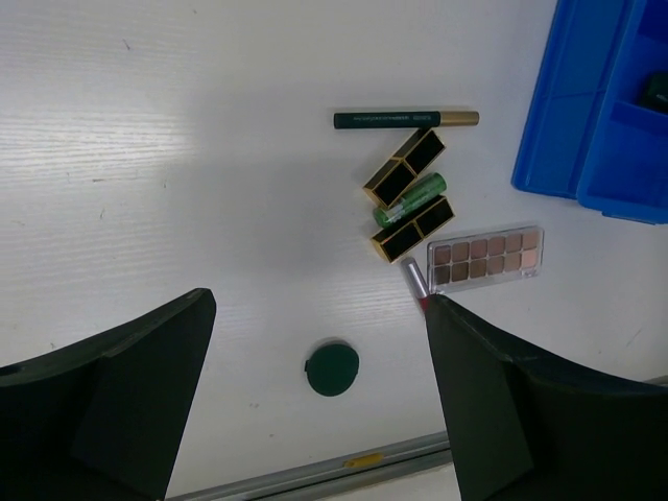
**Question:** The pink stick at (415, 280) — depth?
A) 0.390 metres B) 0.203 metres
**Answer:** A) 0.390 metres

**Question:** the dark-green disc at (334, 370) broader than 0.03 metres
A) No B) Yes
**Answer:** B) Yes

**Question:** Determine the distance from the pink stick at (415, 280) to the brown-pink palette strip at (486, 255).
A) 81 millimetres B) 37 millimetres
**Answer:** A) 81 millimetres

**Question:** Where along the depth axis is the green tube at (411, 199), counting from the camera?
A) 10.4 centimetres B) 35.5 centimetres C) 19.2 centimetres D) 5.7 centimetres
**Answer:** B) 35.5 centimetres

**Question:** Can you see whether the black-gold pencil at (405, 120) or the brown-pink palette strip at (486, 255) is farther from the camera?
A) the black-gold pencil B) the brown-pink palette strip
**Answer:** B) the brown-pink palette strip

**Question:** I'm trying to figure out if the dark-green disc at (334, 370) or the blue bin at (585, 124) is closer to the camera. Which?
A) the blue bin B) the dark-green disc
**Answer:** A) the blue bin

